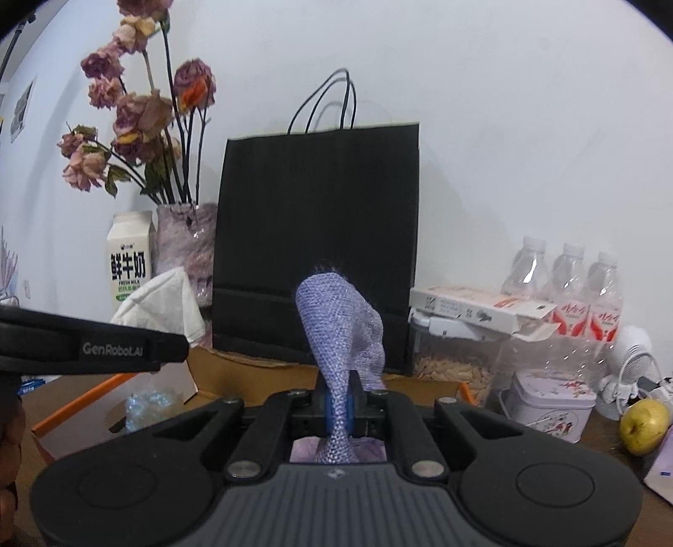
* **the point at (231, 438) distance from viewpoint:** 7.4 cm
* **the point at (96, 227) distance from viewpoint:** 62.4 cm
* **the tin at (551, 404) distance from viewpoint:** 26.9 cm
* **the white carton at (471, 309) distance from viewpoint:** 29.6 cm
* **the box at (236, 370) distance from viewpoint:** 33.9 cm
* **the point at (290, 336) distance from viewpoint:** 37.3 cm
